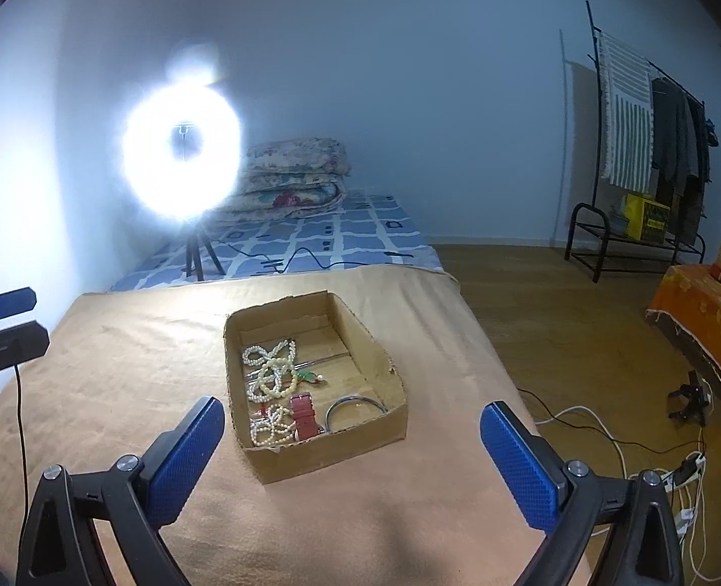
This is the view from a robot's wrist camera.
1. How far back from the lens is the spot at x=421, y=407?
35.4 cm
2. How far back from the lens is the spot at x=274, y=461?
24.5 cm
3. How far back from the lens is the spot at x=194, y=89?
54.3 cm
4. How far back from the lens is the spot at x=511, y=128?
152.0 cm
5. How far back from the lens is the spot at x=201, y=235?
69.9 cm
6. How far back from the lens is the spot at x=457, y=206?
175.7 cm
